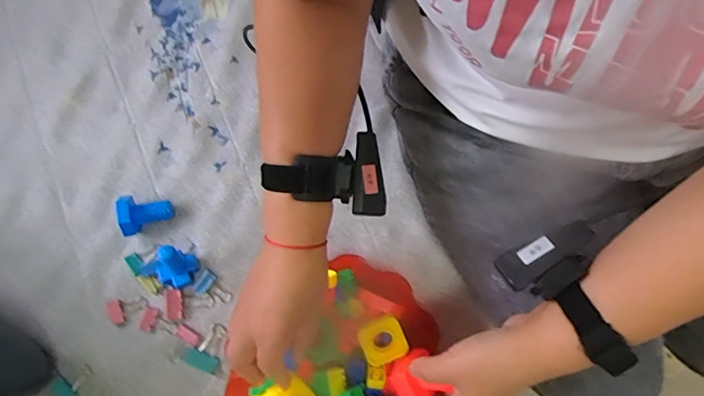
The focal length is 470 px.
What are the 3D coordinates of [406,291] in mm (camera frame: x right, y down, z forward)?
(55, 94, 474)

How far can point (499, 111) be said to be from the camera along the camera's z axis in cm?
36.1

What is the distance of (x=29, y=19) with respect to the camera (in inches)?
25.01

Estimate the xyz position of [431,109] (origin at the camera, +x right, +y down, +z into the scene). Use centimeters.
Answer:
(7.5, -8.3, 44.2)

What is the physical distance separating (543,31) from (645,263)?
18.1cm

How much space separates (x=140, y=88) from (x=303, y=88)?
0.33 meters

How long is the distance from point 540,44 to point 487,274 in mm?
267

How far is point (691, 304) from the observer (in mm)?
292

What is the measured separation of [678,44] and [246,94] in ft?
1.55

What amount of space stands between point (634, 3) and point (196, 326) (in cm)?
47.4

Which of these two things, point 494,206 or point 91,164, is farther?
point 91,164

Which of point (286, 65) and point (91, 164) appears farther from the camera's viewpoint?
point (91, 164)

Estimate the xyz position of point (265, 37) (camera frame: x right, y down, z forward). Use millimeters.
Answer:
(-63, -117, 342)

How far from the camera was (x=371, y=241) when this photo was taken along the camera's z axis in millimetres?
520

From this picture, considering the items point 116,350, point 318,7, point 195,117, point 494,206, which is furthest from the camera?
point 195,117

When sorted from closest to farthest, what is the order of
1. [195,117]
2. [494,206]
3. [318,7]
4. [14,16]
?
[318,7], [494,206], [195,117], [14,16]

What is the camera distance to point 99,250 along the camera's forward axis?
1.790 feet

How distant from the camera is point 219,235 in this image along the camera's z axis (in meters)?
0.55

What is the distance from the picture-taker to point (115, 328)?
1.723ft

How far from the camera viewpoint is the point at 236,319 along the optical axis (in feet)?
1.27

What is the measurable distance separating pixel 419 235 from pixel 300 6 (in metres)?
0.29

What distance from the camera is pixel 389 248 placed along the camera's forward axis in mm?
518
